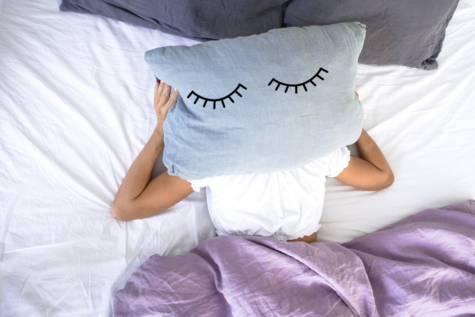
- Who's farther from the camera here, the woman at <257, 188> or the blue-grey pillow at <260, 100>?
- the woman
